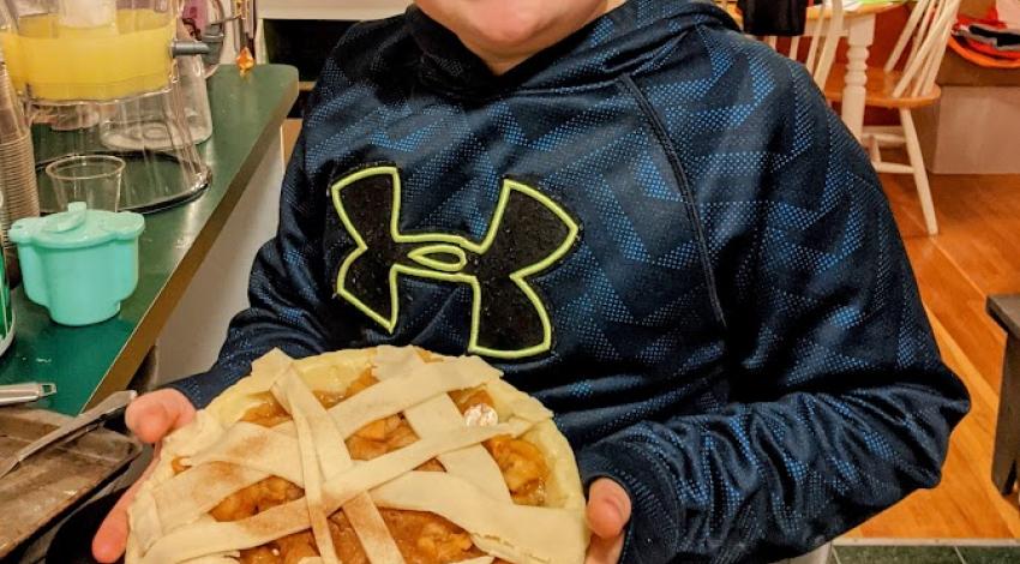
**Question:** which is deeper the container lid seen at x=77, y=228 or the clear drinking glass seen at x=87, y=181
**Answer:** The clear drinking glass

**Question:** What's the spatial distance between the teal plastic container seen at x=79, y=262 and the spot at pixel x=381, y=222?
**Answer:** Approx. 25.3 centimetres

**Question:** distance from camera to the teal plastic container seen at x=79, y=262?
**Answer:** Approx. 133.9 centimetres

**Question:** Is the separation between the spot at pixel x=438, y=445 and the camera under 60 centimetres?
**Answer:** No

